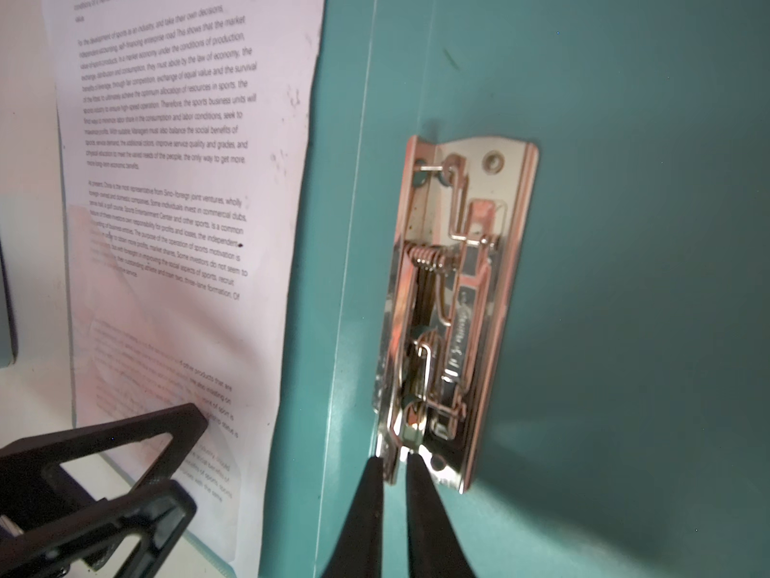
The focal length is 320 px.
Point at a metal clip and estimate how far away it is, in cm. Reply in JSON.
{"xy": [461, 211], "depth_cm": 9.5}
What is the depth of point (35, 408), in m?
0.288
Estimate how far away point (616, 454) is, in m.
0.084
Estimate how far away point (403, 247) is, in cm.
9.9
